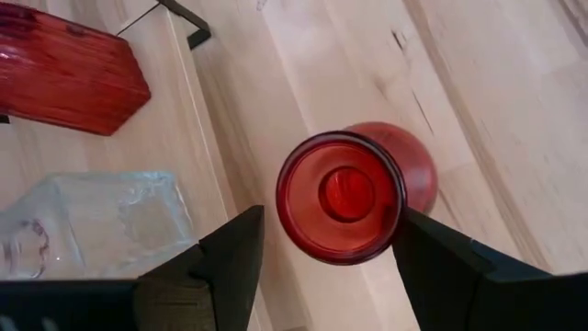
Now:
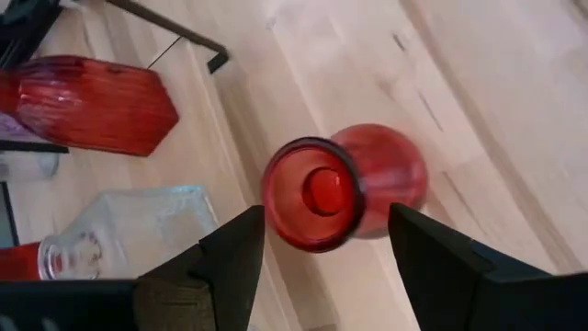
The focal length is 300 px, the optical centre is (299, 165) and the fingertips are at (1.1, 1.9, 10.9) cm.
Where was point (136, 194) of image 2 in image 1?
[94, 178]
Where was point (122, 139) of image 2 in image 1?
[80, 113]
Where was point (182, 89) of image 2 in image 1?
[156, 64]
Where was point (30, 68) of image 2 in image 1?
out of view
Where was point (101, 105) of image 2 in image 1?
[56, 70]
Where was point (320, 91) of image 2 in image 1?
[310, 83]
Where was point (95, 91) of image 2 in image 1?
[49, 53]
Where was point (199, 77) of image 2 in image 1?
[178, 52]
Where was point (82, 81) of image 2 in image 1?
[33, 38]
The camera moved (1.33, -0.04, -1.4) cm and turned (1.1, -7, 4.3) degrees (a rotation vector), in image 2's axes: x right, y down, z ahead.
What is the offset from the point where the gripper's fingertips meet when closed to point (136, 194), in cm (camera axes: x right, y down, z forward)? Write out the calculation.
Same point in image 1: (94, 178)
Lens distortion: small
Without the rotation = (94, 178) rotated by (-1.1, 7, -4.3) degrees = (145, 196)
Disparity in x = 145 - 136 = 9 px, too small to triangulate
Depth by eye ~ 17.7 cm
Right of the camera = (x - centre x) * depth / focal length = (136 - 299) * 17.7 / 300 = -9.6 cm
Down from the camera = (y - centre y) * depth / focal length = (194 - 165) * 17.7 / 300 = 1.7 cm
Offset = (right, down, depth) - fingertips = (-9.6, 1.7, 17.7) - (1.1, 1.9, 10.9) = (-10.7, -0.2, 6.8) cm
Between the fingers? no
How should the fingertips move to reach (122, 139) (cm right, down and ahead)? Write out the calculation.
Same point in image 1: (80, 113)
Lens distortion: small
Without the rotation = (80, 113) rotated by (-1.1, 7, -4.3) degrees = (130, 137)
Disparity in x = 130 - 122 = 8 px, too small to triangulate
Depth by eye ~ 21.5 cm
Right of the camera = (x - centre x) * depth / focal length = (122 - 299) * 21.5 / 300 = -12.7 cm
Down from the camera = (y - centre y) * depth / focal length = (139 - 165) * 21.5 / 300 = -1.9 cm
Offset = (right, down, depth) - fingertips = (-12.7, -1.9, 21.5) - (1.1, 1.9, 10.9) = (-13.8, -3.8, 10.6) cm
Between the fingers? no
